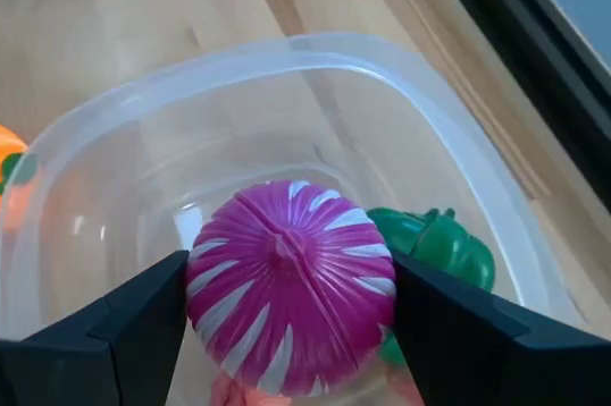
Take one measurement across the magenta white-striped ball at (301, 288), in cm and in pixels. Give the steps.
True size ≈ 4.9 cm
Endpoints: (187, 288), (394, 288)
Size in pixels = 394 − 187 = 207 px
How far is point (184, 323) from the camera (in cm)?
9.9
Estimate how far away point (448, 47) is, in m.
0.187
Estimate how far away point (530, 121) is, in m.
0.174
